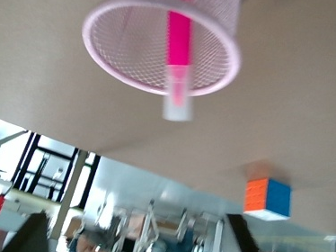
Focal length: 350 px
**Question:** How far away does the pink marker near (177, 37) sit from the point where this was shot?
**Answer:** about 229mm

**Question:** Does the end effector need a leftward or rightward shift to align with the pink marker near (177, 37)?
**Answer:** right

